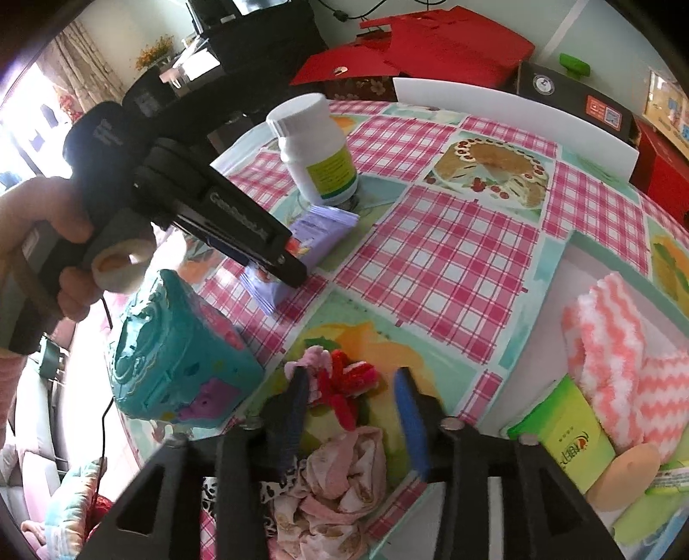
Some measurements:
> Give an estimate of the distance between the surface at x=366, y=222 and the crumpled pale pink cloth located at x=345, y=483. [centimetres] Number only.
19.1
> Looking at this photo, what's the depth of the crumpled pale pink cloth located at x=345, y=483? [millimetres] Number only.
110
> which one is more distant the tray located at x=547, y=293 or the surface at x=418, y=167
surface at x=418, y=167
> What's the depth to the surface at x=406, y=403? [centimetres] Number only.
9.8
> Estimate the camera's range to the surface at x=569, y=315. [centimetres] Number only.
12.1
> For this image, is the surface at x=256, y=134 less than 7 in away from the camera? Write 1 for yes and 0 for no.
0
